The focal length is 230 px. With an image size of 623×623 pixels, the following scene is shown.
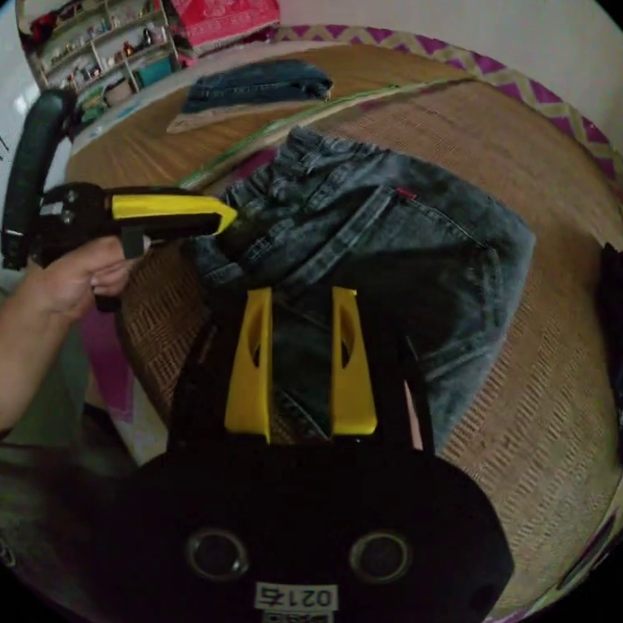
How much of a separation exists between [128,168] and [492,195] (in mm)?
759

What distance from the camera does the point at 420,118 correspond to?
37.1 cm

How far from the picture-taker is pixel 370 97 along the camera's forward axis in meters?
0.415

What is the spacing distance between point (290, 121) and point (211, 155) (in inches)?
6.88

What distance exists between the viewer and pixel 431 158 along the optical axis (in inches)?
12.16

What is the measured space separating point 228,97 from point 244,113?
0.070 m

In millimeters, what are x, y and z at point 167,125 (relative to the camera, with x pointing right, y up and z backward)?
(-408, 514, -435)

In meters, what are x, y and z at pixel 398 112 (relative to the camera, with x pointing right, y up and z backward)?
(0.204, 0.448, -0.380)

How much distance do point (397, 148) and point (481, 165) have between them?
0.174 m

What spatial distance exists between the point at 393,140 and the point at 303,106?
0.229 metres

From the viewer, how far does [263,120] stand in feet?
1.228

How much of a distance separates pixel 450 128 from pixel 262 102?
1.435 feet

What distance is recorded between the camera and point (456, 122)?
372 millimetres

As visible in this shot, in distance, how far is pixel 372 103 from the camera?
40.1 cm

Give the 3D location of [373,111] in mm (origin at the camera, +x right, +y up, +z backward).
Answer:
(145, 445, -382)

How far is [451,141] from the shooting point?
333mm

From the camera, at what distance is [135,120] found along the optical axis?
525 millimetres

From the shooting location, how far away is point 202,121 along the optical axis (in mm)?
389
